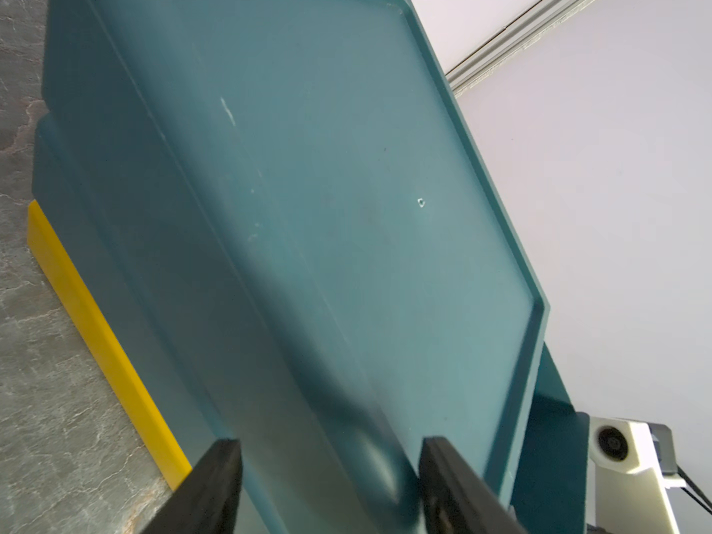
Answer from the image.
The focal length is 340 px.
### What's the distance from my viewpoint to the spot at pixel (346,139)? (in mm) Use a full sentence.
In camera coordinates, the spot at pixel (346,139) has a depth of 122 millimetres.

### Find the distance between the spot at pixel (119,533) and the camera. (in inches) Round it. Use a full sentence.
The camera sees the spot at pixel (119,533) at a depth of 8 inches.

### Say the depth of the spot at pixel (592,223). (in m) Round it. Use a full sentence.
The spot at pixel (592,223) appears at a camera distance of 0.62 metres.

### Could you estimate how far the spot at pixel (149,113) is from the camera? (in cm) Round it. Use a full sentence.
In camera coordinates, the spot at pixel (149,113) has a depth of 7 centimetres.

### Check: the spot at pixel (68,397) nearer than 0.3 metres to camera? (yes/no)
Yes

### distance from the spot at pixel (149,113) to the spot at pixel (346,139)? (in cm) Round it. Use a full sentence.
The direct distance between the spot at pixel (149,113) and the spot at pixel (346,139) works out to 7 centimetres.

